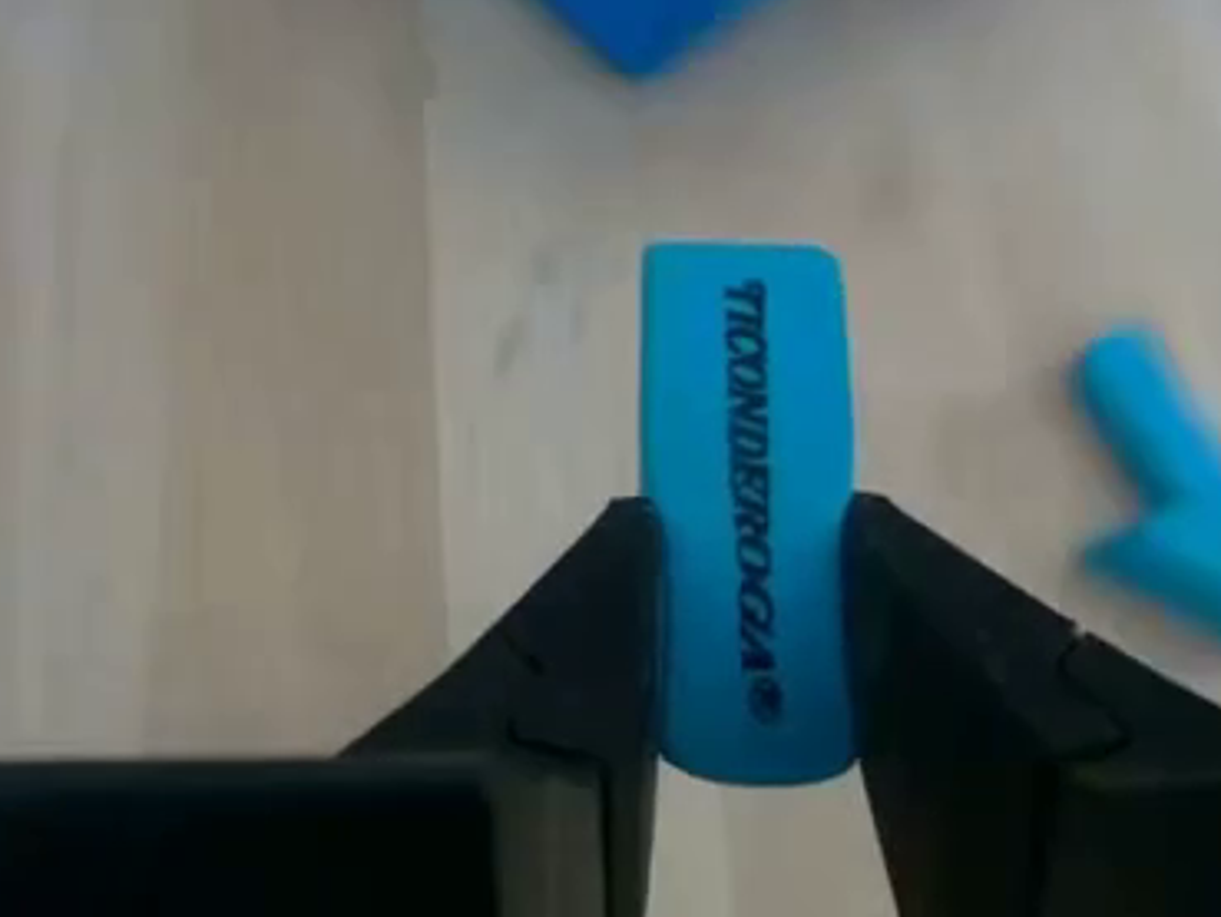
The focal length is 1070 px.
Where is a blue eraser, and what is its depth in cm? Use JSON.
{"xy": [749, 428], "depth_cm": 10.4}
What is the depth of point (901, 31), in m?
0.29
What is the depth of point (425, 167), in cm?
22.0
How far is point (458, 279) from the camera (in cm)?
21.2
